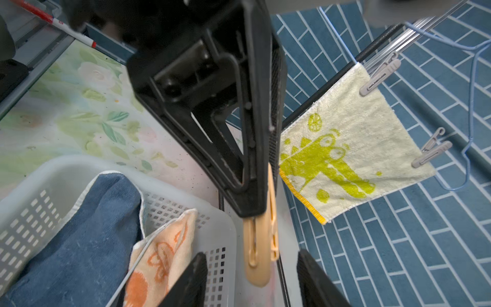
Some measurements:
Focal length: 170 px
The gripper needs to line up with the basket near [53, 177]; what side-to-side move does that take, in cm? Left 21.8 cm
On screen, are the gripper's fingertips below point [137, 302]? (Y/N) N
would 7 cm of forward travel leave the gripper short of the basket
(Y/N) Y
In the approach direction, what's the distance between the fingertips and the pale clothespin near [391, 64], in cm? 22.8 cm
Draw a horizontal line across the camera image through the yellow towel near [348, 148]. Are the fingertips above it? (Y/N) N
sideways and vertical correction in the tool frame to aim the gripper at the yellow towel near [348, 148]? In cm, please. Right 18.9 cm and down 4.2 cm
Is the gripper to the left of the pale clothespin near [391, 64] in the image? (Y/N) Y
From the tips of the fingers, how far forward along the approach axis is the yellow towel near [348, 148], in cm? 24.1 cm
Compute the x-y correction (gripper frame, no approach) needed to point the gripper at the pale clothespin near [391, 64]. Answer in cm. Right 21.2 cm and up 9.1 cm
